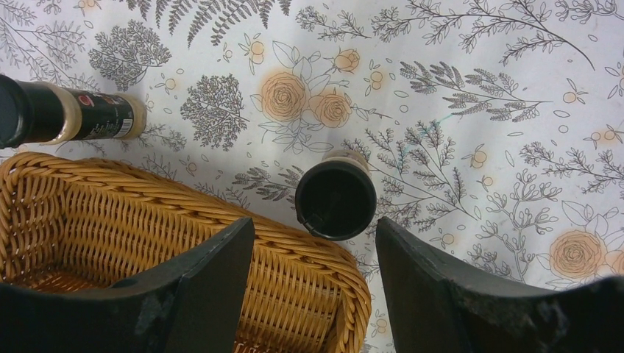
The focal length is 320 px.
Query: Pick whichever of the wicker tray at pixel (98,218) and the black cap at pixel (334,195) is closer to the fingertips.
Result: black cap
